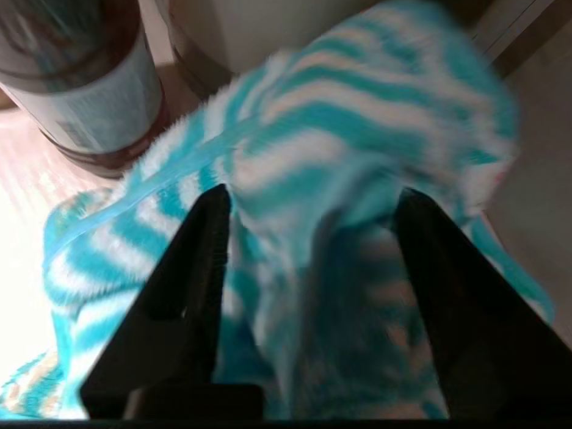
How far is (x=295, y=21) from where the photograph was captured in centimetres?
17.5

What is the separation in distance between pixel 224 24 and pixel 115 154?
0.297 feet

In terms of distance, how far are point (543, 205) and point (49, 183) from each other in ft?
0.946

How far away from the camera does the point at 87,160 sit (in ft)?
0.700

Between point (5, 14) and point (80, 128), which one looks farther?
point (80, 128)

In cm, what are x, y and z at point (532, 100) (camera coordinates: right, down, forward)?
(12.3, -5.7, 19.5)

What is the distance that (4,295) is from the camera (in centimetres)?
21.6

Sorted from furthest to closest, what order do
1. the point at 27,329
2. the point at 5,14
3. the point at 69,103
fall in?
the point at 27,329 > the point at 69,103 > the point at 5,14

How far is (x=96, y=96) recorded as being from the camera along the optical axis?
0.168 meters

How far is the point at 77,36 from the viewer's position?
5.55 inches

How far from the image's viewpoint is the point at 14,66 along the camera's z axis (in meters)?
0.142

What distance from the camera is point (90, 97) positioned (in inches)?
6.57

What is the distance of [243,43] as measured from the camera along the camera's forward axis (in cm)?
18.9

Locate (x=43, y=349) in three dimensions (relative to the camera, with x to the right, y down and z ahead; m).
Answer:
(-0.132, 0.074, 0.210)

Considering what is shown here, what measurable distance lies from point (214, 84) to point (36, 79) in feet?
0.322

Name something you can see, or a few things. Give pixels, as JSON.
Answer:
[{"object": "cloth", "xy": [331, 116]}]

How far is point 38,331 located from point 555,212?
0.946 ft

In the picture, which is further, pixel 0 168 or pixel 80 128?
pixel 0 168
